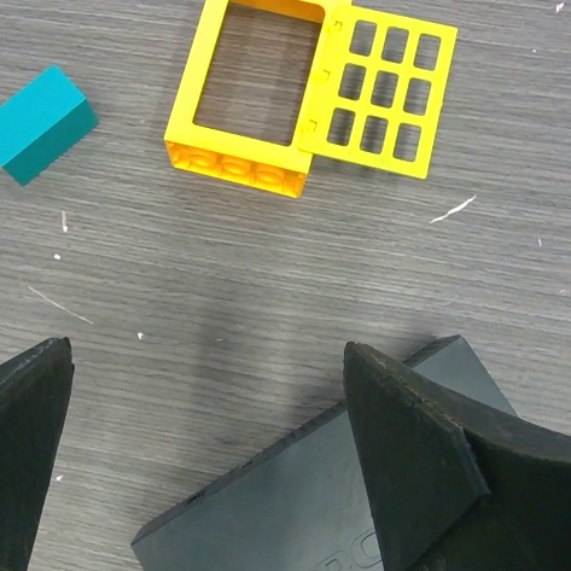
Quick one: depth of the teal block at <31, 129>? Roughly is fine. Spell it out. two hundred thirty-four millimetres
left or right for the teal block at <31, 129> left
